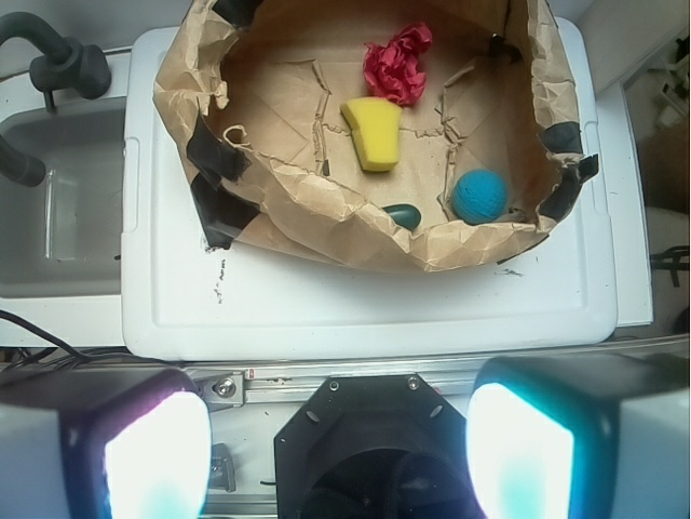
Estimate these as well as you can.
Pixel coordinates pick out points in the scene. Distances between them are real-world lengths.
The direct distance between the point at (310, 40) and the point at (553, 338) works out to 32.8 cm.
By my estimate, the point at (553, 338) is 28.4 cm from the camera.
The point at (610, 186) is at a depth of 29.6 cm.
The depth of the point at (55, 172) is 31.1 cm.
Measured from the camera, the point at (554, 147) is 19.5 cm away.
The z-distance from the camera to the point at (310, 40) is 30.5 cm.
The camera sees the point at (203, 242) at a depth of 29.7 cm.
